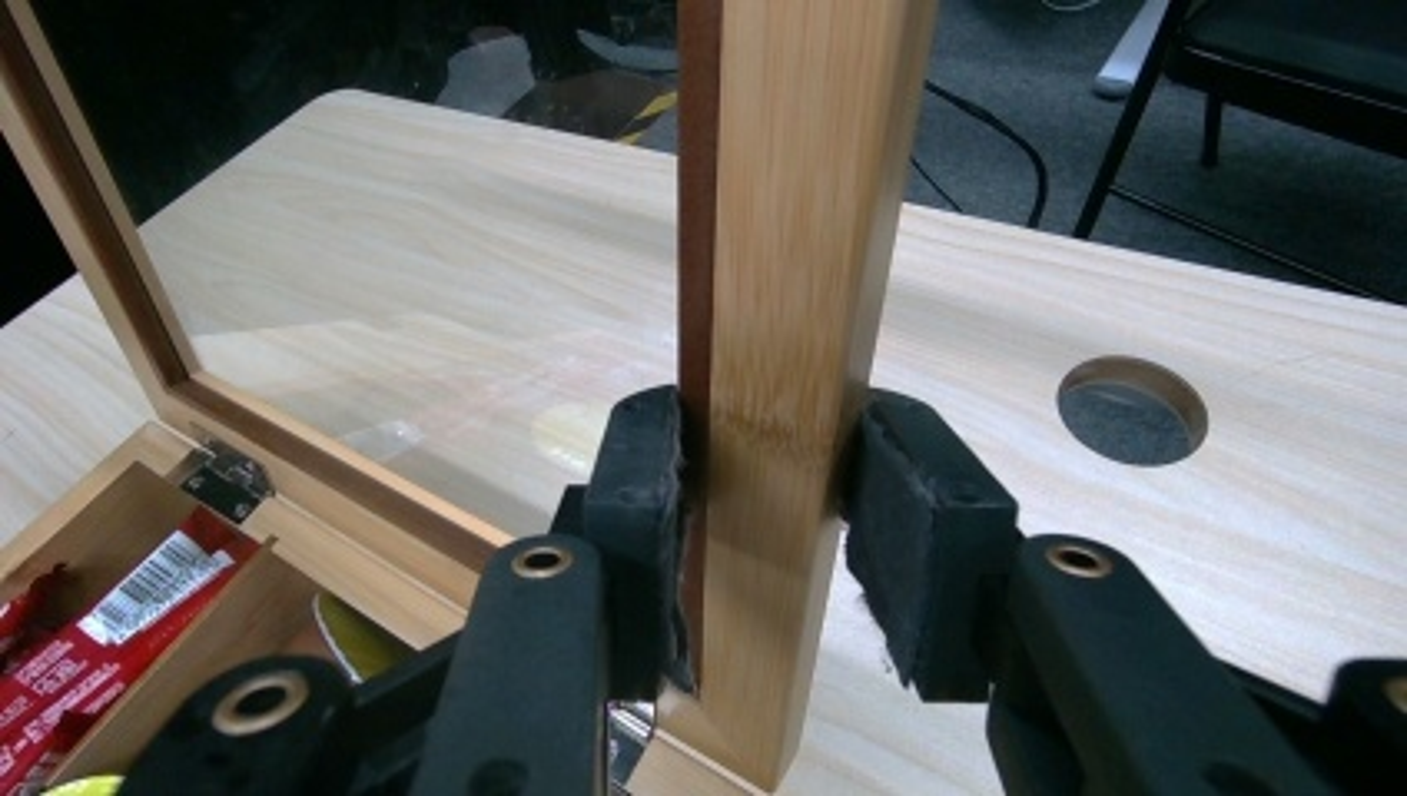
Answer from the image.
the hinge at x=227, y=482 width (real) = 0.017 m
